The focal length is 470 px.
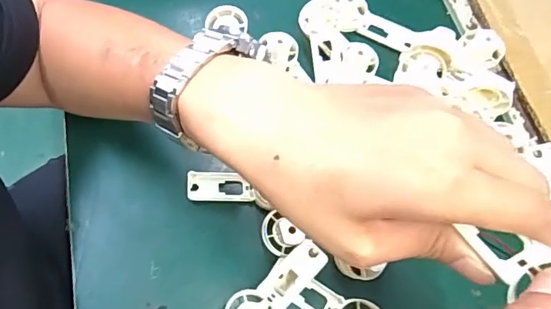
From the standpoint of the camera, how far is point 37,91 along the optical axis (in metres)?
0.339

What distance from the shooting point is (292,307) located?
14.69 inches

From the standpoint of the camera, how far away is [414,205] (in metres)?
0.205

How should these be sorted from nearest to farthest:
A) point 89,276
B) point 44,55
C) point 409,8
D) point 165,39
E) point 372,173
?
point 372,173 → point 165,39 → point 44,55 → point 89,276 → point 409,8

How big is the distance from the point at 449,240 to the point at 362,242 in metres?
0.044

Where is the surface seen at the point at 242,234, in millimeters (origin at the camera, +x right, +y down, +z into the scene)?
(-30, 66, 393)

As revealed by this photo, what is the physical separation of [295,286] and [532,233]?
18.6 centimetres

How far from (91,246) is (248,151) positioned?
0.211 meters

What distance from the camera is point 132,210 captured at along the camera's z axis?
38.3cm

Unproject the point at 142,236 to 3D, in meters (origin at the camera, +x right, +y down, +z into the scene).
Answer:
(-0.111, 0.069, 0.378)

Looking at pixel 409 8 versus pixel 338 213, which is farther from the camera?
pixel 409 8

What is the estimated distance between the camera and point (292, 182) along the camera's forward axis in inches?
8.77

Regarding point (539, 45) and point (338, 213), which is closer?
point (338, 213)

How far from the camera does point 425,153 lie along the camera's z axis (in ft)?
0.676

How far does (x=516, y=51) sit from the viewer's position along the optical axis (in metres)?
0.494

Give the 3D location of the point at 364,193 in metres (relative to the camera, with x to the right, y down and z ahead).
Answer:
(0.036, 0.016, 0.211)

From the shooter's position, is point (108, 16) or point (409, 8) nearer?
point (108, 16)

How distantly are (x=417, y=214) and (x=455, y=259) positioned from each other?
0.050 metres

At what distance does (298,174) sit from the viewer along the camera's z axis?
220mm

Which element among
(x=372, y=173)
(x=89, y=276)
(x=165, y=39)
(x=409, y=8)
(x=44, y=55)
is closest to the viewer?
(x=372, y=173)

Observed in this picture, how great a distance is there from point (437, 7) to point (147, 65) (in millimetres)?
358

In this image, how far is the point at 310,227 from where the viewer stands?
228 millimetres

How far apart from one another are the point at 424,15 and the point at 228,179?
27.5 centimetres
